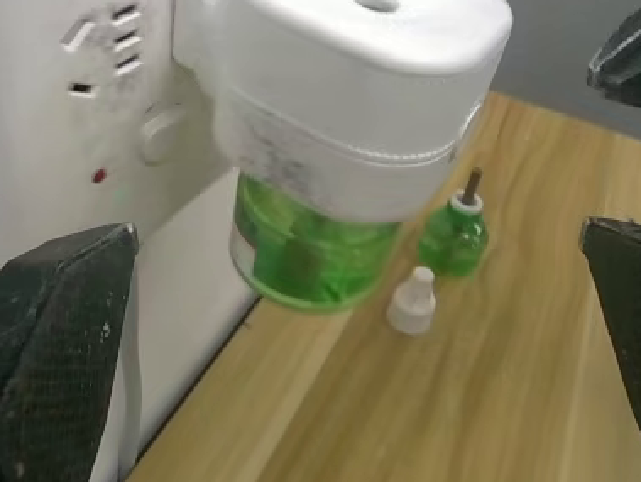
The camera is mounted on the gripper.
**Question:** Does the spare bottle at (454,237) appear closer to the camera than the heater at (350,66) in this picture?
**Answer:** no

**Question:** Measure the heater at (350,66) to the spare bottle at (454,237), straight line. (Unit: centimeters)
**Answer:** about 33.7 centimetres

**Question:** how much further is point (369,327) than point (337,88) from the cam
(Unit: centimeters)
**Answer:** about 29.5 centimetres

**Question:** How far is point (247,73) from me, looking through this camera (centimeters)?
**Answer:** about 13.2 centimetres

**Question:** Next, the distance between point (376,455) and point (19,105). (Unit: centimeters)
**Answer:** about 27.5 centimetres

